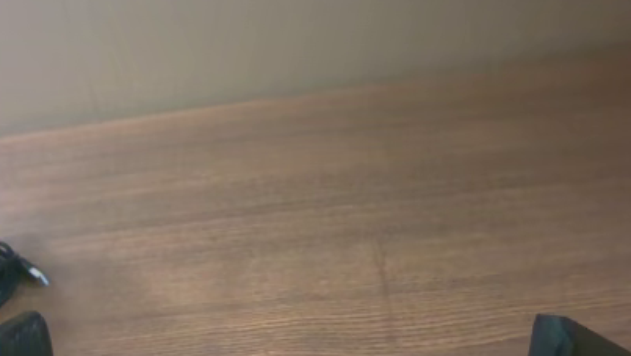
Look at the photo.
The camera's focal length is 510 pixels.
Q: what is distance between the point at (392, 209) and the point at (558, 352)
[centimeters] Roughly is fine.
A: approx. 31 cm
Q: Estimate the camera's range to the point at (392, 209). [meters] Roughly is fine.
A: approx. 0.40 m
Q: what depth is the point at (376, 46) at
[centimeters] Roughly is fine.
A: approx. 60 cm
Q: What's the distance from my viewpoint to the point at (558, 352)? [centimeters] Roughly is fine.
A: approx. 9 cm
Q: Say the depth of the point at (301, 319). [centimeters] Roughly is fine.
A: approx. 32 cm
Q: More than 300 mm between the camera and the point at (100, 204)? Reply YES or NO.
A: YES
